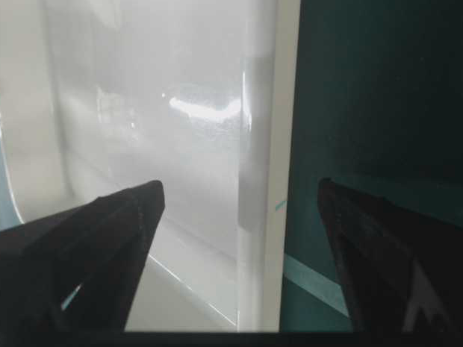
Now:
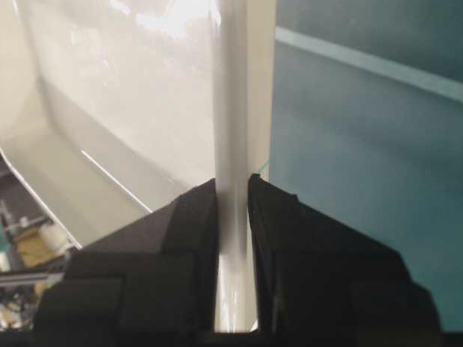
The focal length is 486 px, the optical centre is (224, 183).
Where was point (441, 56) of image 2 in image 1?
[207, 192]
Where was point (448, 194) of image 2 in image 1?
out of view
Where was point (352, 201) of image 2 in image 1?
out of view
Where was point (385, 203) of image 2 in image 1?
out of view
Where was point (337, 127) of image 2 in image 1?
hidden
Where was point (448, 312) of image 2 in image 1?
out of view
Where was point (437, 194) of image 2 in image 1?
out of view
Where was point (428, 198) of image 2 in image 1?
out of view
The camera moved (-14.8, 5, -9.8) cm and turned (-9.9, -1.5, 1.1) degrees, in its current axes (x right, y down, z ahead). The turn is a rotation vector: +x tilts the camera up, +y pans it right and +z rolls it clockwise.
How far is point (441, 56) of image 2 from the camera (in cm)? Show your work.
Match in image 1: (207, 192)
Lens distortion: small
With the camera's turn undone = (207, 192) rotated by (9.9, 1.5, -1.1) degrees = (219, 108)
Disparity in x = 219 − 441 = -222 px
Pixels from centre = 219 − 224 = -5 px
Depth = (focal length × move right − pixels from centre × move ahead) / disparity = (486 × (-14.8) − (-5) × (-9.8)) / (-222) = (-7192.8 − 49) / (-222) = -7241.8 / (-222) = 32.6 cm
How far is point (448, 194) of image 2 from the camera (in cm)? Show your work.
Match in image 1: out of view, so can't triangulate
Depth ≈ 36.1 cm
